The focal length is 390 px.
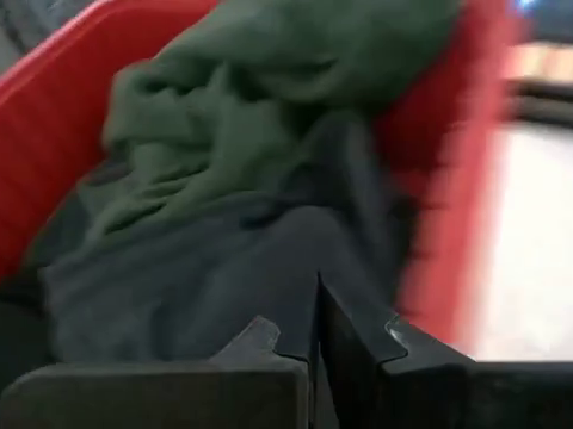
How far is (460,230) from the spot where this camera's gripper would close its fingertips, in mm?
115

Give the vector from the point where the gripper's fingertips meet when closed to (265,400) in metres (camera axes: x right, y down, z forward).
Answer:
(-0.010, -0.003, -0.074)

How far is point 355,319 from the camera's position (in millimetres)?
73

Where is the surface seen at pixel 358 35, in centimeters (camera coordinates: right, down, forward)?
(6.1, -15.2, 32.8)

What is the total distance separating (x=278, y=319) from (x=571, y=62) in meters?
0.68

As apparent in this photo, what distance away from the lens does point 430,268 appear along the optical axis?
0.18 metres

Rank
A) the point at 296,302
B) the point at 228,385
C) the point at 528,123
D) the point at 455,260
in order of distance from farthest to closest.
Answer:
1. the point at 528,123
2. the point at 455,260
3. the point at 296,302
4. the point at 228,385

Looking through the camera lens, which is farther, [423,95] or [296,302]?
[423,95]

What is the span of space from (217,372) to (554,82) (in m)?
0.66

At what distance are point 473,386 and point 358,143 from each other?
0.30 metres

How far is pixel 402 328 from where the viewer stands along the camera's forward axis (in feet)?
0.22

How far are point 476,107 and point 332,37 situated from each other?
0.15 meters

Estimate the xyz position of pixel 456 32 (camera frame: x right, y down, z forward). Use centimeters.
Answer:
(14.2, -15.2, 32.4)

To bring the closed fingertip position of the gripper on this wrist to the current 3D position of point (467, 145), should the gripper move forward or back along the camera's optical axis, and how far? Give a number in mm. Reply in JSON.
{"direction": "forward", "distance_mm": 112}

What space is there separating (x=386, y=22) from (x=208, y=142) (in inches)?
7.09

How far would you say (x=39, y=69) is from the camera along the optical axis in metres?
0.35

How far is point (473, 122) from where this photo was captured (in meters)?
0.23

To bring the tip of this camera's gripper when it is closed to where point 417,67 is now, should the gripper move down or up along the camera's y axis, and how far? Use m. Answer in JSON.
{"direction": "up", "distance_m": 0.152}

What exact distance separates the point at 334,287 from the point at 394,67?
306mm

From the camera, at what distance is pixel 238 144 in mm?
321

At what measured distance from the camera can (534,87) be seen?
0.54 m

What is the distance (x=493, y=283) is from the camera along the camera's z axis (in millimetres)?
409

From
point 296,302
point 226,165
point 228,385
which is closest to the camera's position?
point 228,385

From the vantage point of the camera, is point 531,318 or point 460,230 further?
point 531,318

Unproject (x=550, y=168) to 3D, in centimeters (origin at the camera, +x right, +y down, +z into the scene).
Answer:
(32.8, -5.7, 48.3)

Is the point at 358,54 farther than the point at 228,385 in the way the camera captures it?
Yes

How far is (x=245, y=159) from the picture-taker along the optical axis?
0.32 m
